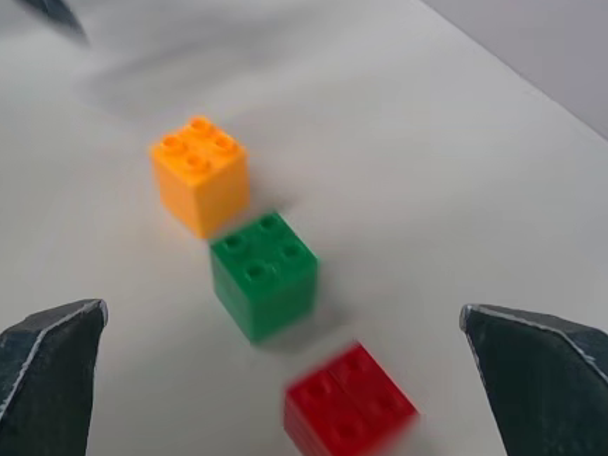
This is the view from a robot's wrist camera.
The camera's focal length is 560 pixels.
The orange-yellow cube located at x=198, y=160 is roughly 0.045m across.
The green cube located at x=264, y=268 is roughly 0.042m across.
The red cube located at x=344, y=408 is roughly 0.039m across.
The straight-line distance between the orange-yellow cube located at x=198, y=160 and the green cube located at x=264, y=268 is 0.058m.
